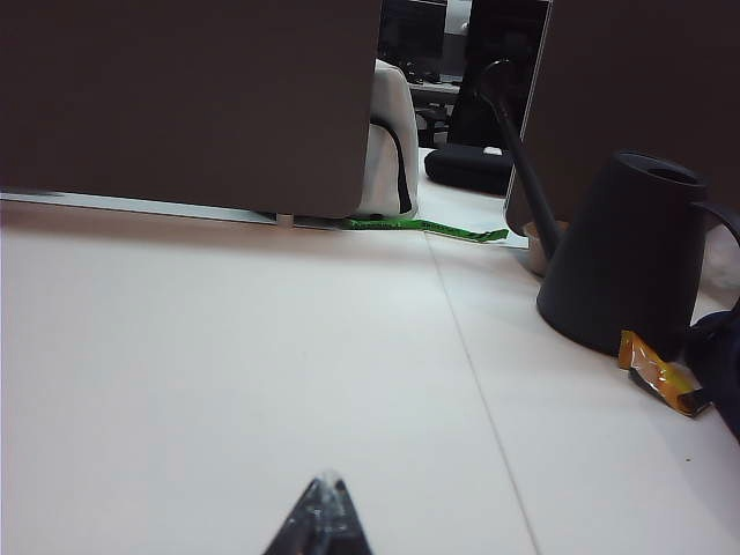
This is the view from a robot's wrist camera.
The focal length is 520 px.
**Question:** Under 70 centimeters from my fingertips to the orange wrapper?
**Answer:** Yes.

